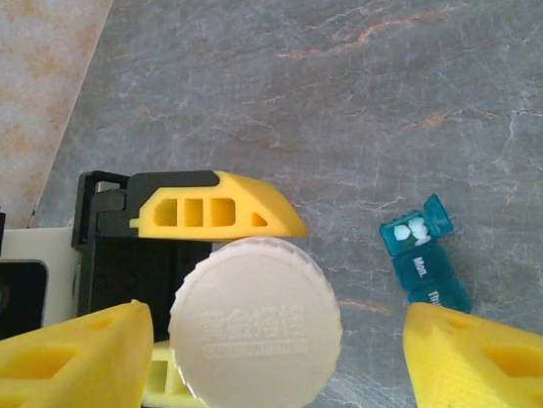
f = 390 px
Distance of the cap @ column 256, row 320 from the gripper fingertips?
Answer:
0.6 cm.
